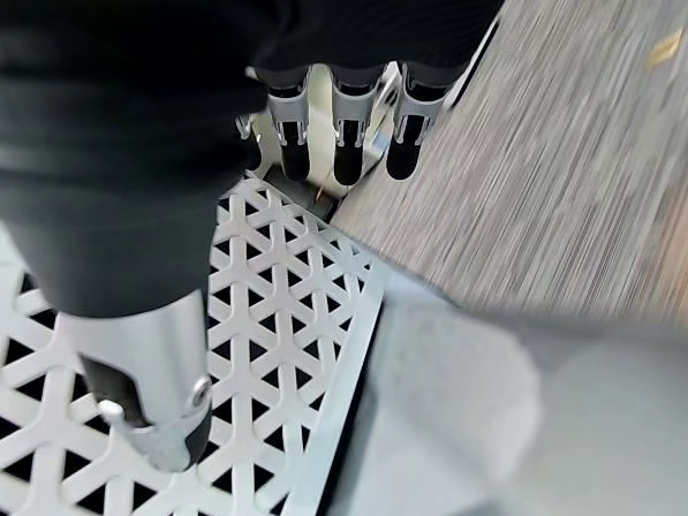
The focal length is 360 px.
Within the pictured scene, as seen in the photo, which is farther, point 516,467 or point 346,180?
point 346,180

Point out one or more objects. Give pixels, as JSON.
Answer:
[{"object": "lattice wall", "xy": [261, 324]}]

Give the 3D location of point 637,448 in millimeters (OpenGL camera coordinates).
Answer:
(78, -51, -99)

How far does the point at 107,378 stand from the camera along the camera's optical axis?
6.4 centimetres

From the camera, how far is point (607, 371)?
108 mm

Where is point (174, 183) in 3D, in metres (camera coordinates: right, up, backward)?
(-0.023, 0.010, -0.048)

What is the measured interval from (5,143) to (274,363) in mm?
148

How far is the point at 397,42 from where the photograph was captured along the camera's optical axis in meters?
0.069

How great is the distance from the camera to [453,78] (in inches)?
3.99

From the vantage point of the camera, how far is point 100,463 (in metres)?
0.128

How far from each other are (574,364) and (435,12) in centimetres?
10.3

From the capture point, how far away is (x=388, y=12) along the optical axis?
0.062 meters

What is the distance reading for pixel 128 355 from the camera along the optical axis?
0.062 m

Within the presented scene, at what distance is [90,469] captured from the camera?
0.126 m

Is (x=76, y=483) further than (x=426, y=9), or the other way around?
(x=76, y=483)

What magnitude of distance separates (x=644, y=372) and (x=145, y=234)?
12.8cm

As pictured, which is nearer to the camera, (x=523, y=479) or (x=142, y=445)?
(x=142, y=445)

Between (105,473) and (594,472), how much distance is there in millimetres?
164
